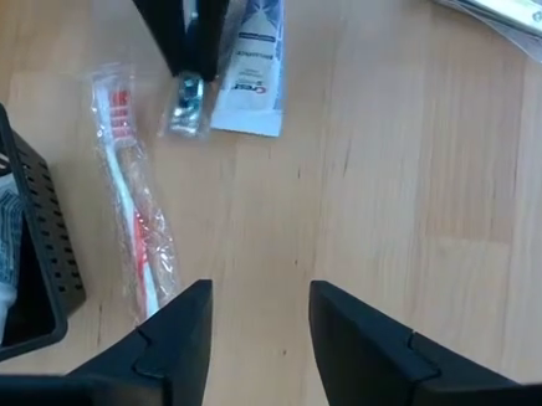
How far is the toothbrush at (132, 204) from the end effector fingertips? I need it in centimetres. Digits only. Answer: 13.1
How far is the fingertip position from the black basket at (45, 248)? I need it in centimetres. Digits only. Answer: 10.9
